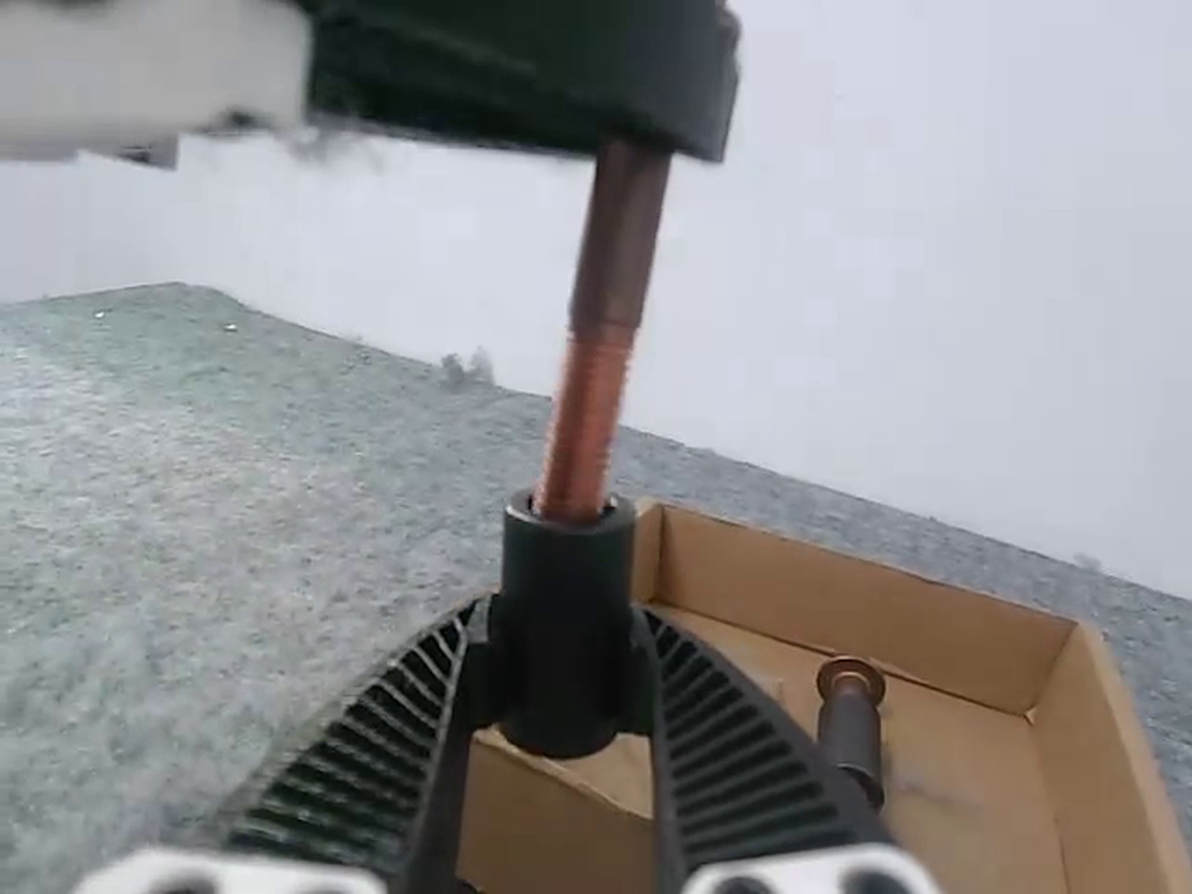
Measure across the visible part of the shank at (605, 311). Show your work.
Physical size ≈ 4.8 cm
Edges: (566, 521), (637, 146)
Size in the image = √((637 - 566)² + (521 - 146)²) = 382 px
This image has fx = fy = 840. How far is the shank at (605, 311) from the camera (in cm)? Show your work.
Depth = focal length · physical size / size in the image = 840 · 4.8 / 382 = 10.6 cm
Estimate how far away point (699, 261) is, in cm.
42.6
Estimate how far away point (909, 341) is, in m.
0.39
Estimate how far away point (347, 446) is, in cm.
40.8
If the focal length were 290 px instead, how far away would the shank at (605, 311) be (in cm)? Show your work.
Depth = focal length · physical size / size in the image = 290 · 4.8 / 382 = 3.6 cm
